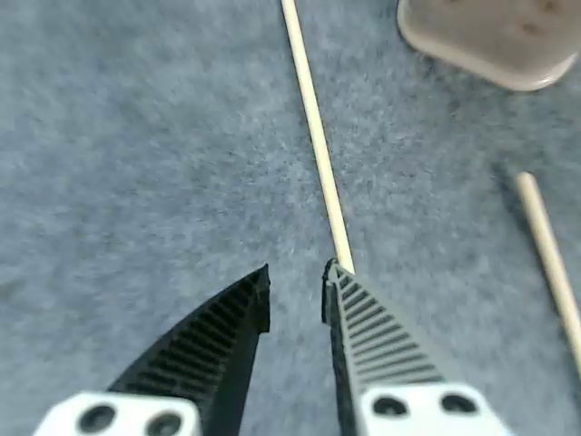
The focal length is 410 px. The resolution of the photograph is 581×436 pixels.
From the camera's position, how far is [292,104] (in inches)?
7.39

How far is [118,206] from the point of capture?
21.4cm

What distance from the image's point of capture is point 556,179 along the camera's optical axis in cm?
16.0

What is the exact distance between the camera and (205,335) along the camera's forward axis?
9.8 cm

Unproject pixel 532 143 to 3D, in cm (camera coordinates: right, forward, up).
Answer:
(9.5, 16.2, 3.0)

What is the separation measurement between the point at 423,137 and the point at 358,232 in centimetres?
4.9

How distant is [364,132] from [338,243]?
0.165 ft

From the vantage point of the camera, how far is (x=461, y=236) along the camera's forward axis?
169mm

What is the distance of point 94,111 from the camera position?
21.6 centimetres

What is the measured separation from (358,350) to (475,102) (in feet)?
0.403

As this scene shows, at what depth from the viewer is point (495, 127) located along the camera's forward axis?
0.541 ft

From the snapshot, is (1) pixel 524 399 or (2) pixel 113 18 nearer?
(1) pixel 524 399

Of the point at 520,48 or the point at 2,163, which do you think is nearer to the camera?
the point at 520,48

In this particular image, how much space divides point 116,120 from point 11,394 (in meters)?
0.169

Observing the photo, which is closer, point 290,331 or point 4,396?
point 290,331

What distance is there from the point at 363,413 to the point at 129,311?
0.170m

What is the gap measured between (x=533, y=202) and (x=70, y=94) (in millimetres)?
228

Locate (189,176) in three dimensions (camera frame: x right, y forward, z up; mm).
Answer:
(-50, 203, 21)

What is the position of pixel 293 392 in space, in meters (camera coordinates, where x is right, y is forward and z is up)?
(0.002, 0.193, -0.081)

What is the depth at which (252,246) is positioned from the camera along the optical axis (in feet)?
0.637

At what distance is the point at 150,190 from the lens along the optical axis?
0.209 m
